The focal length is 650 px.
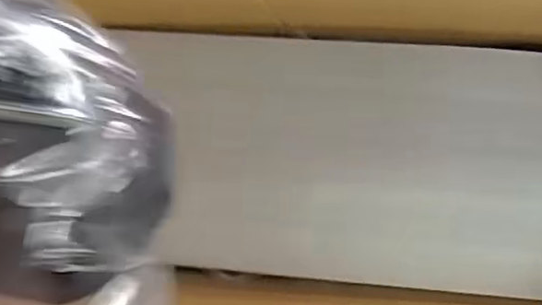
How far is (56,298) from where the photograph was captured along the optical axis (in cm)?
35.7

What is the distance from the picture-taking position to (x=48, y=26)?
1.121 ft

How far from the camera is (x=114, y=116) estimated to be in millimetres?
357

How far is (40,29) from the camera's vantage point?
340 millimetres

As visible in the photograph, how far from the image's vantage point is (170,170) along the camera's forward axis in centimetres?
38.5

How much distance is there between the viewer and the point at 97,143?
1.162 ft

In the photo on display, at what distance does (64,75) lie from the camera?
1.131ft
